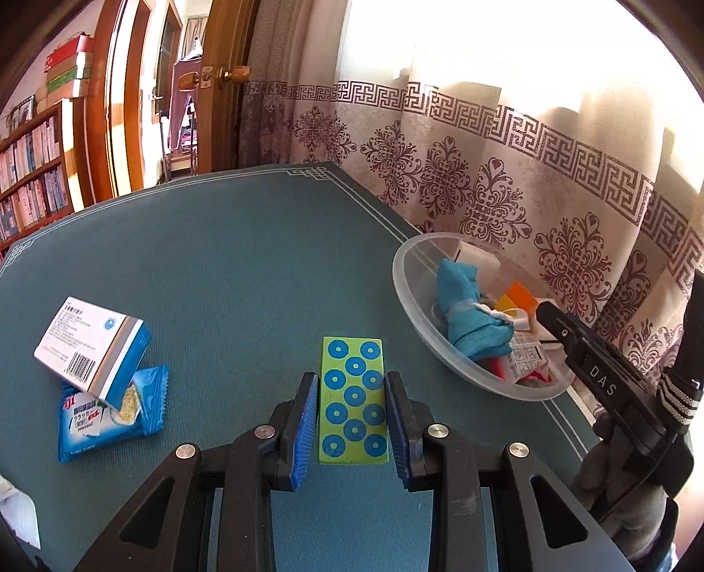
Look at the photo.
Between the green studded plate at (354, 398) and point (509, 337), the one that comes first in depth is the green studded plate at (354, 398).
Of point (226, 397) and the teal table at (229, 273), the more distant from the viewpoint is the teal table at (229, 273).
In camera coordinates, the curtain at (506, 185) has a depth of two hundred sixty-two millimetres.
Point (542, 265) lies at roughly two hundred eighty-three millimetres from the camera.
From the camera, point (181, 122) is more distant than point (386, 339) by one thousand four hundred twenty-five millimetres.
